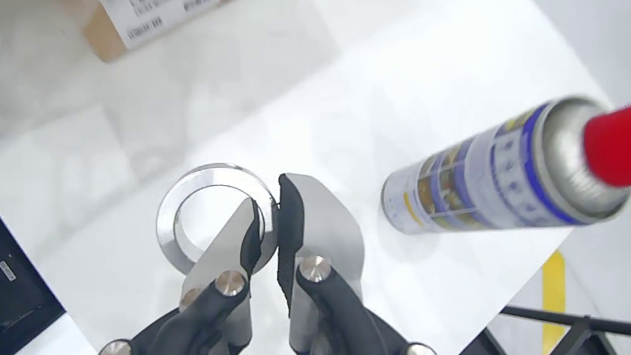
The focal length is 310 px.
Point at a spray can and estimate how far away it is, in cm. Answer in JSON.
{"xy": [562, 164], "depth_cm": 12.6}
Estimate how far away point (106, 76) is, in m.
0.274
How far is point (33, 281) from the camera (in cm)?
57.1
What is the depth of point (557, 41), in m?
0.334
